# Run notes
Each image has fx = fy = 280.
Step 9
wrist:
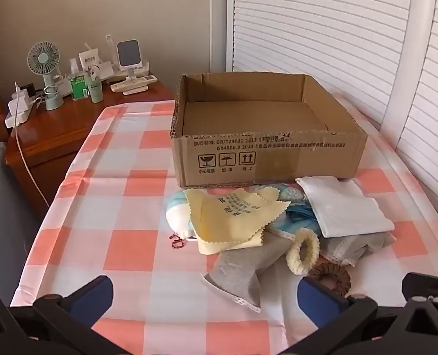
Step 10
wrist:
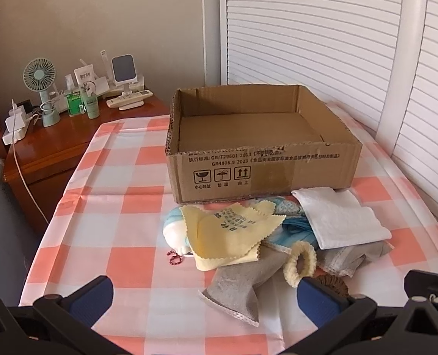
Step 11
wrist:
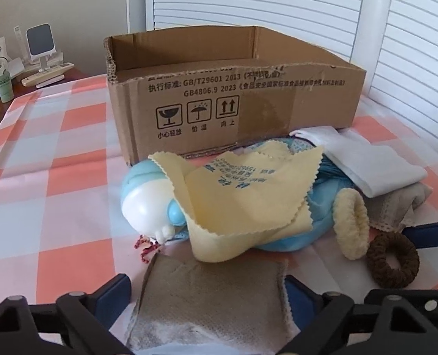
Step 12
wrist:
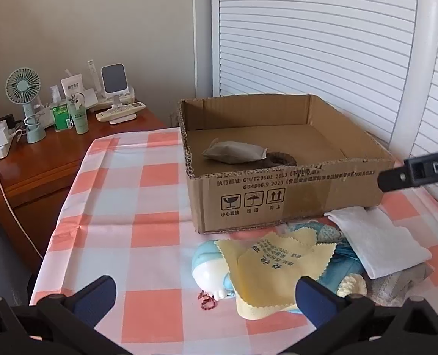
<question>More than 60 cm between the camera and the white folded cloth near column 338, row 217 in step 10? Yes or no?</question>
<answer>No</answer>
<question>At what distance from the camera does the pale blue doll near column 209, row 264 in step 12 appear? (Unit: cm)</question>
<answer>Approx. 22.8 cm</answer>
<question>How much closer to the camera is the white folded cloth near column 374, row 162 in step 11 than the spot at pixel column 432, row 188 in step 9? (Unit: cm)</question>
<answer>21.7 cm</answer>
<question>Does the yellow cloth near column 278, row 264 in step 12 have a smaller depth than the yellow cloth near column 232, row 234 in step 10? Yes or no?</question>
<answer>Yes</answer>
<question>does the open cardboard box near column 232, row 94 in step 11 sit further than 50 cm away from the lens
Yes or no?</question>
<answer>No</answer>
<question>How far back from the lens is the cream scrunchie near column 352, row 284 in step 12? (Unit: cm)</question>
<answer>Approx. 21.4 cm</answer>
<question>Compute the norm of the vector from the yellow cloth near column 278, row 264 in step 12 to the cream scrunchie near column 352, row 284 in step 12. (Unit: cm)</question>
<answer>Approx. 7.0 cm</answer>
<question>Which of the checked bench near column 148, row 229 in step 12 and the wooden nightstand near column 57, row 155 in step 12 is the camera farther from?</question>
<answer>The wooden nightstand</answer>
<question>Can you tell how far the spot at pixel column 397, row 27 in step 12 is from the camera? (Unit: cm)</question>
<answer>Approx. 41.8 cm</answer>
